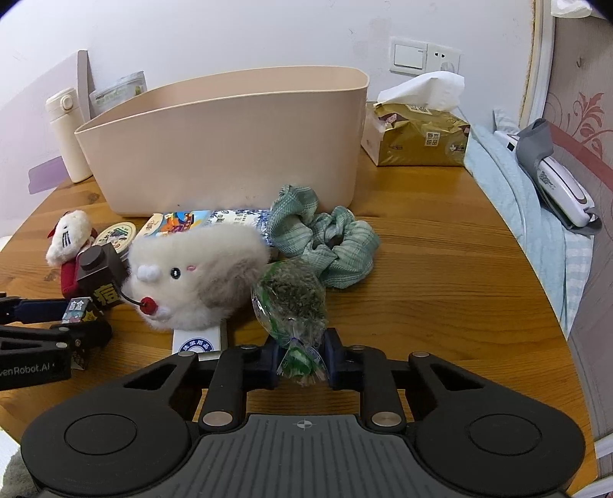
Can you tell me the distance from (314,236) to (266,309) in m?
0.09

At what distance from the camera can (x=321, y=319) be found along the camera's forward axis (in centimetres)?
13.1

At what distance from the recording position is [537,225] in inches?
13.13

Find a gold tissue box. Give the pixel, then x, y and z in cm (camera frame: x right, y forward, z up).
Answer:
(417, 138), at (13.8, 30.3, 16.0)

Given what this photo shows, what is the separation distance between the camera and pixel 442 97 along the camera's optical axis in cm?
30.1

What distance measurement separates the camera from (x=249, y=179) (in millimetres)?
220

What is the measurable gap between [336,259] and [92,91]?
2.851 ft

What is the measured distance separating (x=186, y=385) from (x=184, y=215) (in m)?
0.20

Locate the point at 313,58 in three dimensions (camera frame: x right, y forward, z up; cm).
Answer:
(2.2, 51.8, 47.8)

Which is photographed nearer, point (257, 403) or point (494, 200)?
point (257, 403)

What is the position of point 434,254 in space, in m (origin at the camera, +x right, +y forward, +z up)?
(0.109, 0.223, 0.013)

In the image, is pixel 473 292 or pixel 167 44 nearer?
pixel 473 292

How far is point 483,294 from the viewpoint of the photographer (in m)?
0.19

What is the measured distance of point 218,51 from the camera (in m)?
0.50

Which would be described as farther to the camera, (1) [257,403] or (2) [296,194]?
(2) [296,194]

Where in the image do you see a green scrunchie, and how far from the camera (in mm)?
[326,241], 211 mm

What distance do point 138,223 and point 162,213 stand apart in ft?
0.13

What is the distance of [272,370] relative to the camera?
0.313 feet

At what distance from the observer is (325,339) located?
0.12 metres
